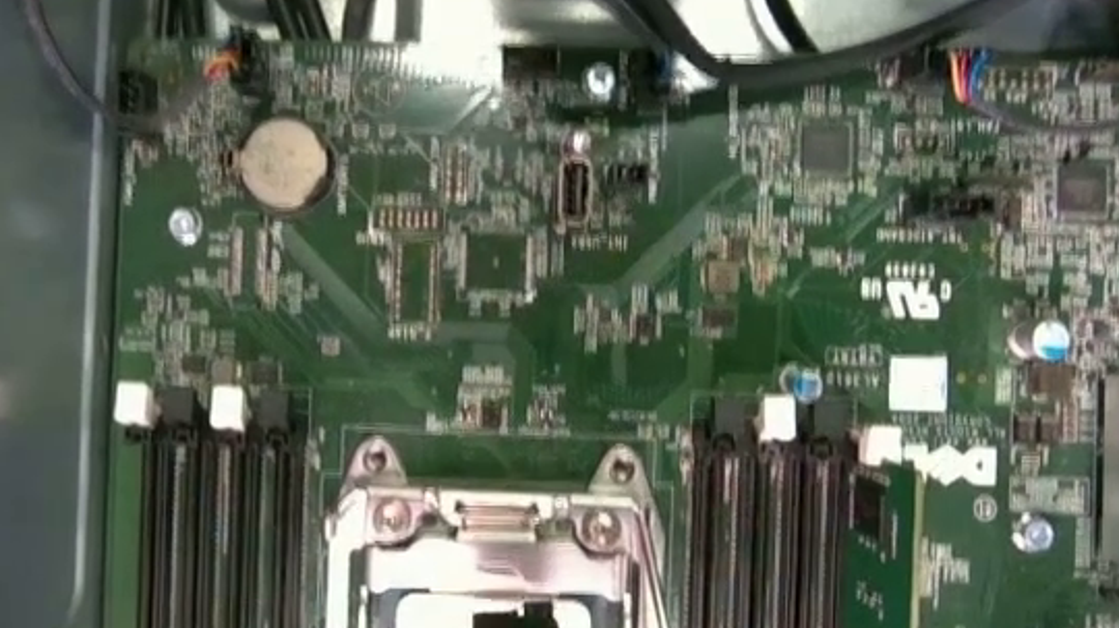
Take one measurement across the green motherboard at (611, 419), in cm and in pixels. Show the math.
Physical size: about 21.8 cm
Edges: (116, 417), (1113, 422)
Size in the image = sqrt((1113 - 116)^2 + (422 - 417)^2) = 997 px
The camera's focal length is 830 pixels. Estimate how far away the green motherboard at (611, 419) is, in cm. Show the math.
Depth = focal length * physical size / size in the image = 830 * 21.8 / 997 = 18.1 cm
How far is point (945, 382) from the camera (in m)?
0.184
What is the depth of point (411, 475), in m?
0.188
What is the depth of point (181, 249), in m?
0.191
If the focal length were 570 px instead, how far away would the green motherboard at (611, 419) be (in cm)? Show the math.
Depth = focal length * physical size / size in the image = 570 * 21.8 / 997 = 12.5 cm
